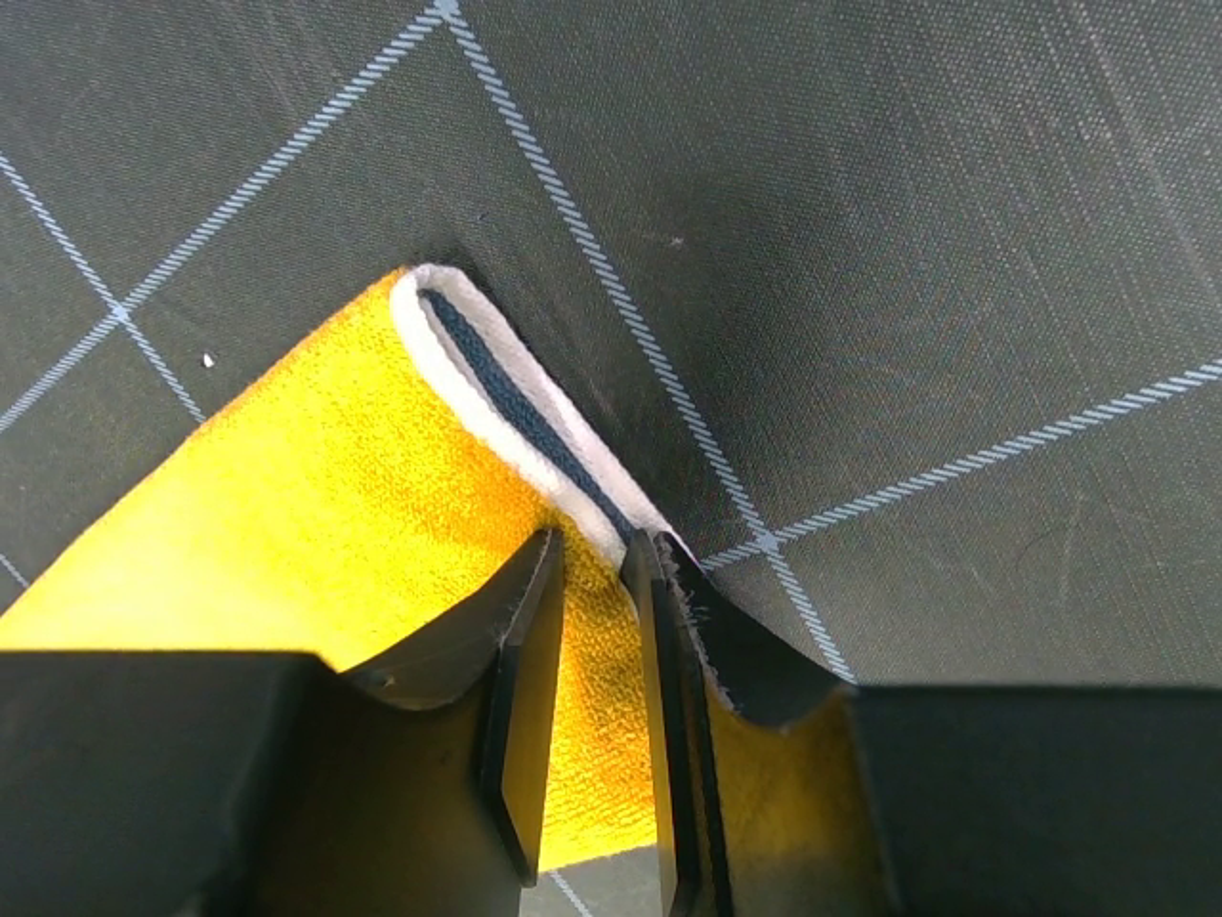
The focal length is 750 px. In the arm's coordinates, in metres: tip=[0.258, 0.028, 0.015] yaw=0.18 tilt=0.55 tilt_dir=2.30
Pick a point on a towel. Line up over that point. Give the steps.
Towel: at (379, 472)
Where the gripper would land: (600, 547)
Gap right in the image ≈ -0.044 m
Gap up in the image ≈ 0.014 m
Image right, in the arm's axes = (cos(yaw), sin(yaw)) = (cos(0.18), sin(0.18)) = (0.984, 0.179)
Image up, in the arm's axes = (-sin(yaw), cos(yaw)) = (-0.179, 0.984)
Move = gap right × image right + gap up × image up = -0.044 × (0.984, 0.179) + 0.014 × (-0.179, 0.984) = (-0.046, 0.006) m
New position = tip + move = (0.258, 0.028) + (-0.046, 0.006) = (0.212, 0.034) m
Distance to move = √((-0.046)² + 0.006²) = 0.046 m
Lined up before the move (within 0.02 m)? 0.046 ≥ 0.02, so no
